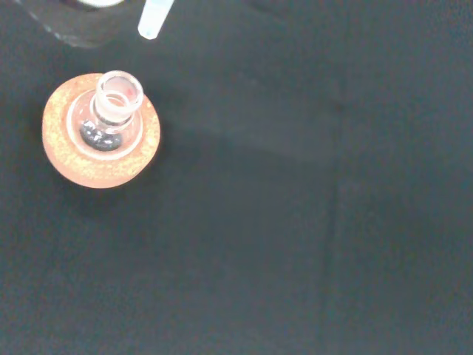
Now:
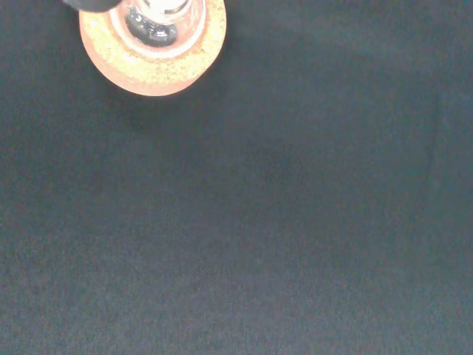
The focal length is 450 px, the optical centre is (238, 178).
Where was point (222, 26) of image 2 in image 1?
[156, 136]
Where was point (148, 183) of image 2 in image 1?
[94, 260]
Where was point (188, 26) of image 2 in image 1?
[129, 136]
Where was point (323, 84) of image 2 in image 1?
[242, 176]
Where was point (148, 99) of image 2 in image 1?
[96, 191]
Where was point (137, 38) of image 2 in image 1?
[88, 146]
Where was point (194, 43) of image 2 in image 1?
[133, 148]
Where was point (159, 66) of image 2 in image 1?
[105, 166]
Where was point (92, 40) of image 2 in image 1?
[52, 148]
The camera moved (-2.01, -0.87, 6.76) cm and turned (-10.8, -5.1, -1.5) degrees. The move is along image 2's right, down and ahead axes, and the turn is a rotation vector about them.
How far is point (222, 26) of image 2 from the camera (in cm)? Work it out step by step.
Match in image 1: (156, 136)
Lens distortion: small
Without the rotation = (156, 136) rotated by (10.8, 5.1, 1.5) degrees = (197, 47)
Shift in x = 197 - 222 = -25 px
Pixels from centre = 197 - 238 = -41 px
Depth = (focal length * move right - pixels from centre * move ahead) / shift = (450 * (-2.01) - (-41) * 6.76) / (-25) = (-904.5 - (-277.16)) / (-25) = -627.34 / (-25) = 25.1 cm
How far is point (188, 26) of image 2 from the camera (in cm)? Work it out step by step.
Match in image 1: (129, 136)
Lens distortion: small
Without the rotation = (129, 136) rotated by (10.8, 5.1, 1.5) degrees = (170, 47)
Shift in y = 47 - 26 = 21 px
Pixels from centre = 47 - 178 = -131 px
Depth = (focal length * move down - pixels from centre * move ahead) / shift = (450 * (-0.87) - (-131) * 6.76) / 21 = (-391.5 - (-885.56)) / 21 = 494.06 / 21 = 23.5 cm
